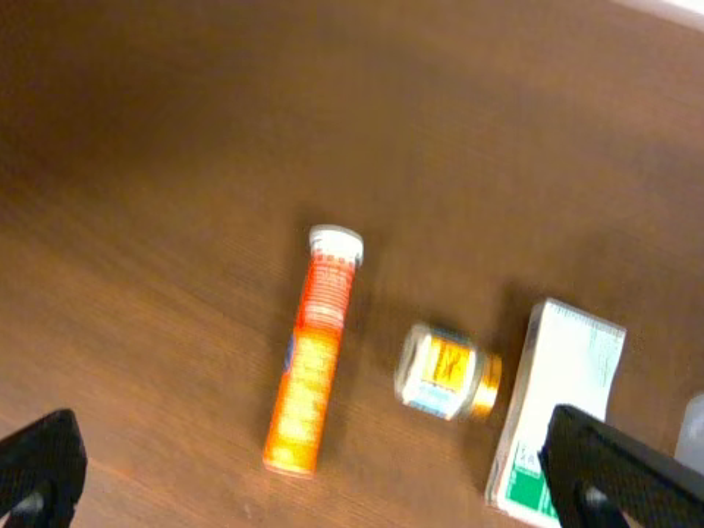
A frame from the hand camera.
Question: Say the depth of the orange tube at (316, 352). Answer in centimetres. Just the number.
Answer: 27

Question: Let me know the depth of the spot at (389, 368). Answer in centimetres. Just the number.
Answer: 30

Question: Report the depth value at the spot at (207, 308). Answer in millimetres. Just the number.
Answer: 298

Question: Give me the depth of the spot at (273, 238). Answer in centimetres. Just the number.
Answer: 32

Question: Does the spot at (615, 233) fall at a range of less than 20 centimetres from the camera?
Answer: no

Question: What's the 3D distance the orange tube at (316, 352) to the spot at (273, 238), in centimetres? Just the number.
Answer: 9

